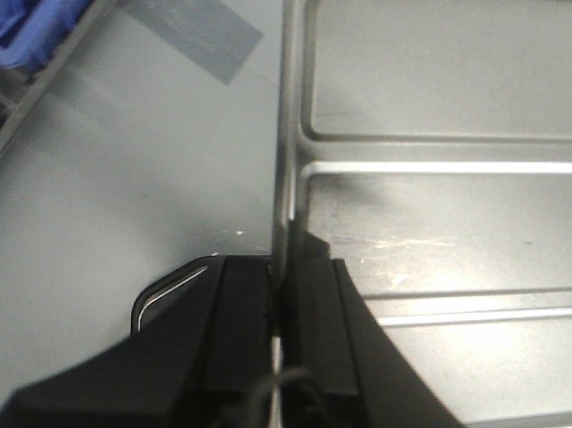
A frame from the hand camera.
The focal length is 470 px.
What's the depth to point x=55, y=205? Depth: 92.1 centimetres.
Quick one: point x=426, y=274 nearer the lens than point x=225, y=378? No
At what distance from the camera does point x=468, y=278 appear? The depth is 14.2 centimetres.
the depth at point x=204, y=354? The camera is 7.5 centimetres from point x=204, y=354.
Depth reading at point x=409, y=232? I'd say 13.8 centimetres.
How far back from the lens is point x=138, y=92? Estimated at 94.0 centimetres.
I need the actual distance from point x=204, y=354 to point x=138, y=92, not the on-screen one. Straight line: 94.8 centimetres.
